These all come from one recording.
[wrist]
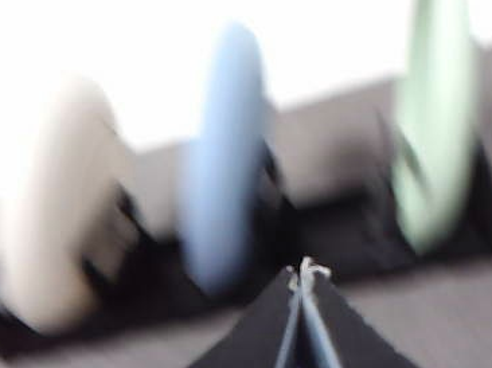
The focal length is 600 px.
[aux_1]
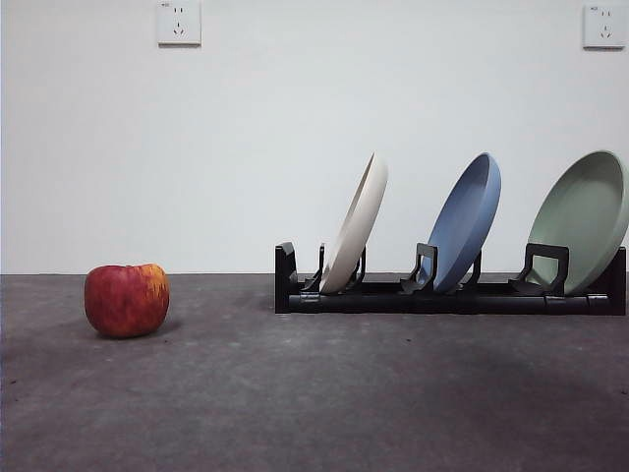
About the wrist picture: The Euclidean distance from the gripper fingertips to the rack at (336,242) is 35.2 cm.
